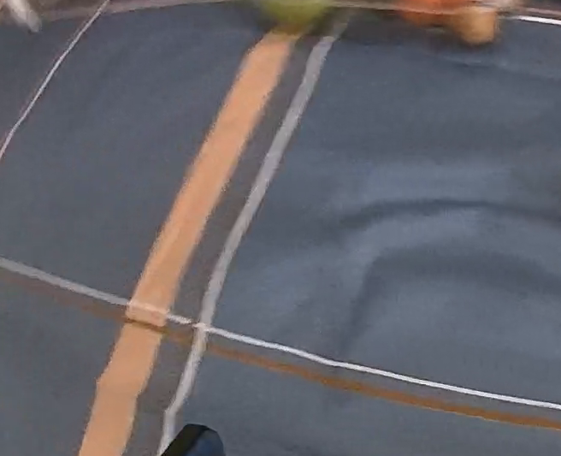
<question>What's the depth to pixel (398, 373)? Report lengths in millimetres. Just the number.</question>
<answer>198</answer>
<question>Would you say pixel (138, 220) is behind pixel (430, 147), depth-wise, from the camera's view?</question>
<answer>Yes.</answer>
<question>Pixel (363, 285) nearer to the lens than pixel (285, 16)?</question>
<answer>Yes.</answer>
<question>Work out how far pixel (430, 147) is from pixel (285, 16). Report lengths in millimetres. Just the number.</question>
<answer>131</answer>
